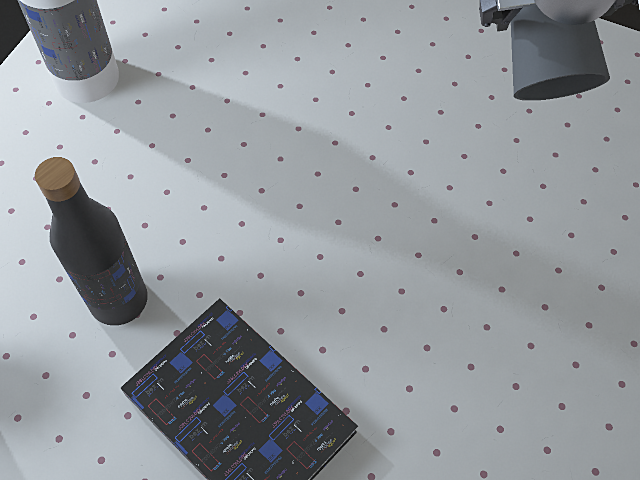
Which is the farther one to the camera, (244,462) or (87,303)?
(87,303)

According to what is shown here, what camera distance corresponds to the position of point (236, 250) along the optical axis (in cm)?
84.9

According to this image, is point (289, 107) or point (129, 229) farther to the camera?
point (289, 107)

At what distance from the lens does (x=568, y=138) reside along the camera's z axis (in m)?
0.92

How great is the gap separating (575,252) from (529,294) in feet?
0.24

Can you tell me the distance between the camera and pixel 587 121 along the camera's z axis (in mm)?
933

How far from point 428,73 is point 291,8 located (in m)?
0.19

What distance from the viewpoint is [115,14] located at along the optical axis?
1004 mm

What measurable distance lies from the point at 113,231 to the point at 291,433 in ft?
0.79

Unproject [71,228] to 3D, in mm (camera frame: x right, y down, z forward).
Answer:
(-202, -9, 660)

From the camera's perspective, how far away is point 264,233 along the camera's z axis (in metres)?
0.86

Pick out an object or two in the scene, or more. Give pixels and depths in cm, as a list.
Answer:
- book (238, 404): 74.8 cm

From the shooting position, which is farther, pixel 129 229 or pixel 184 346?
pixel 129 229

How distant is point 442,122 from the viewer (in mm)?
930

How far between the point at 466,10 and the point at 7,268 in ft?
2.04

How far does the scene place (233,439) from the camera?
733mm

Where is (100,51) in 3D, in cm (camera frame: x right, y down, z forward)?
(-24.1, -20.7, 89.0)

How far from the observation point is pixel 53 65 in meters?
0.89
